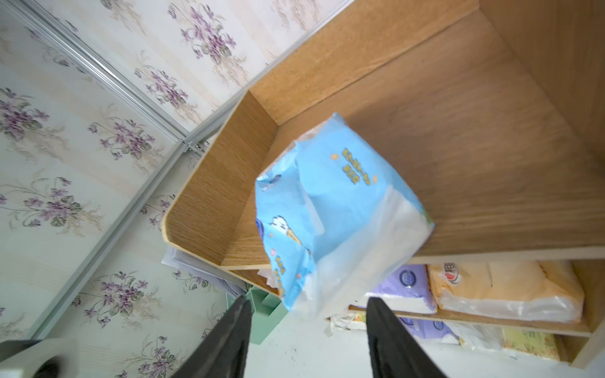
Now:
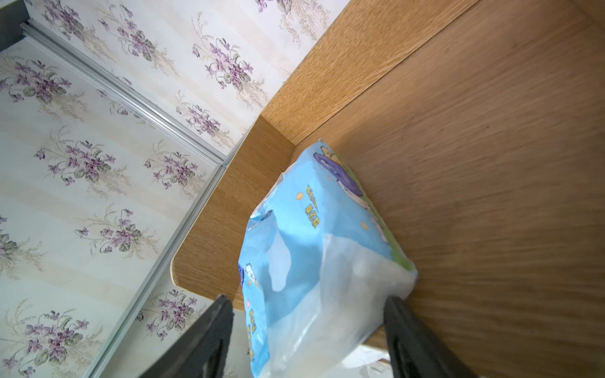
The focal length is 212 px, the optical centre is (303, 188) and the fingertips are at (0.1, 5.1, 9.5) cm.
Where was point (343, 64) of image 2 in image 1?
[337, 55]
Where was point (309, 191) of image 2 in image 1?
[347, 154]
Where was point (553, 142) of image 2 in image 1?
[493, 125]
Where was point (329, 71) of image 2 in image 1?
[324, 59]
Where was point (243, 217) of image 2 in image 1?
[232, 185]
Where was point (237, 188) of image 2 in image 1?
[227, 157]
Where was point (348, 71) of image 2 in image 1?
[340, 63]
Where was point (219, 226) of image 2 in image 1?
[210, 190]
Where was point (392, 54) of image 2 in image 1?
[379, 55]
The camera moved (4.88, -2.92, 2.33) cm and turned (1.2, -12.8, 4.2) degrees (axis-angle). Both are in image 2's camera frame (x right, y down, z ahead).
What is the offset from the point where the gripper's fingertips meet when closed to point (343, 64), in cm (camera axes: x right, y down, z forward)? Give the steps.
Match in image 1: (337, 55)
Lens distortion: small
Without the rotation = (337, 55) rotated by (-1.2, 12.8, -4.2) degrees = (377, 50)
Shift in x = 377 − 343 = 34 px
Pixels from centre = 377 − 303 = 74 px
Depth = (focal length × move right − pixels from centre × move ahead) / shift = (212 × 4.88 − 74 × 2.33) / 34 = (1034.56 − 172.42) / 34 = 862.14 / 34 = 25.4 cm
Right of the camera ≈ 4.8 cm
Down from the camera ≈ -13.8 cm
From the fingertips = (right, down, depth) − fingertips = (4.8, -13.8, 25.4) − (0.1, 5.1, 9.5) = (4.7, -18.9, 15.9) cm
If I closed now, would that point be between the fingertips? no
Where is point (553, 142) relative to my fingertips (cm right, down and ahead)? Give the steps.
Match in image 1: (493, 125)
Lens distortion: small, but non-square pixels can throw off triangulation
Estimated depth ≈ 8.7 cm
Right of the camera = (x − centre x) × depth / focal length = (553 − 303) × 8.7 / 212 = 10.3 cm
Down from the camera = (y − centre y) × depth / focal length = (142 − 188) × 8.7 / 212 = -1.9 cm
From the fingertips = (right, down, depth) − fingertips = (10.3, -1.9, 8.7) − (0.1, 5.1, 9.5) = (10.2, -7.0, -0.8) cm
If I closed now, would that point be between the fingertips? no
